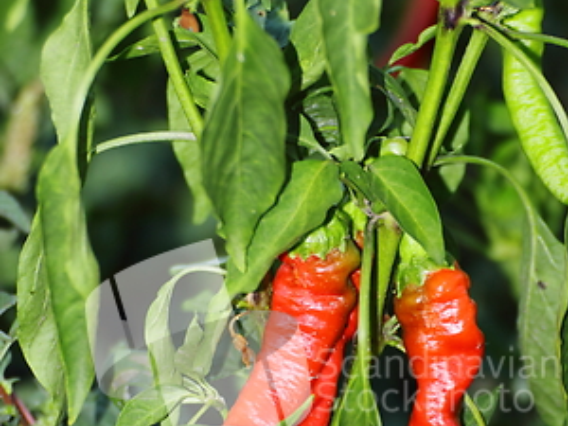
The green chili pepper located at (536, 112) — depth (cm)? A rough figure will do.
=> I'd estimate 53 centimeters.
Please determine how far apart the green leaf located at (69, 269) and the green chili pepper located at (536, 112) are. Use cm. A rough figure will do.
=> Best guess: 20 centimeters.
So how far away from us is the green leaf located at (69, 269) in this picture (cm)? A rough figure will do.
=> Maybe 44 centimeters.
